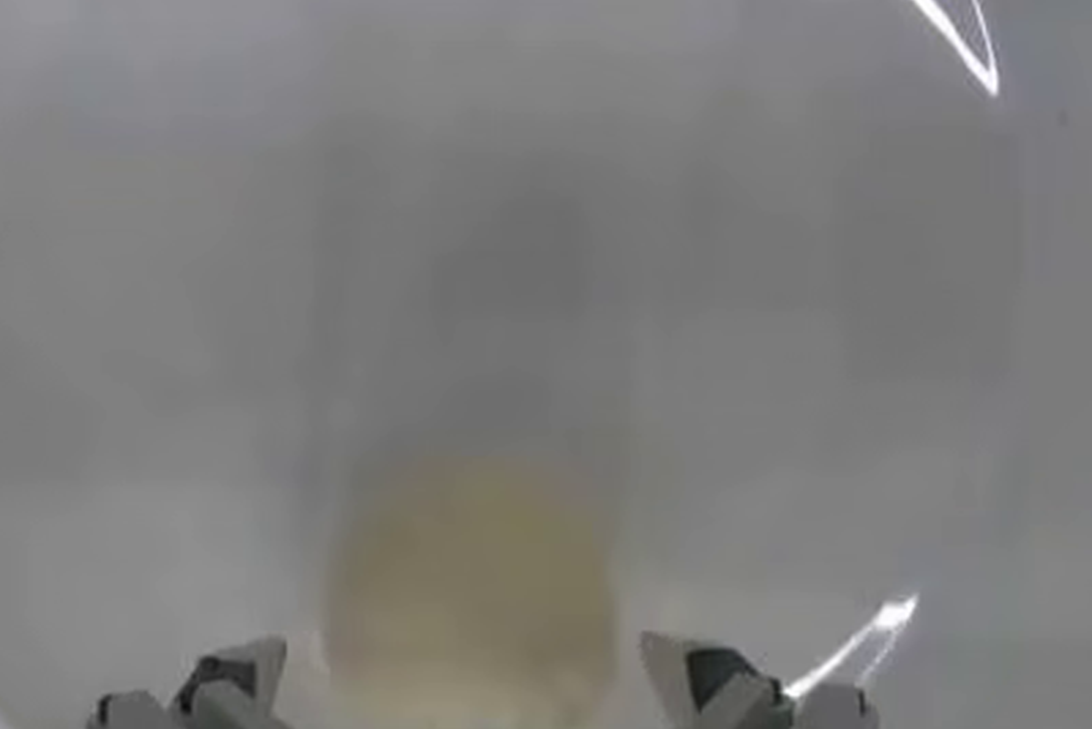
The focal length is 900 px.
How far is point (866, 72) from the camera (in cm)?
25.0
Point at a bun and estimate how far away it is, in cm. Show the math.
Pixel: (473, 580)
Endpoints: (326, 596), (612, 596)
Apparent size = 612 - 326 = 286 px
Real size ≈ 8.1 cm
Depth = focal length * real size / apparent size = 900 * 8.1 / 286 = 25.5 cm
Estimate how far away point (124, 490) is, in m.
0.23
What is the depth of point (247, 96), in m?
0.22
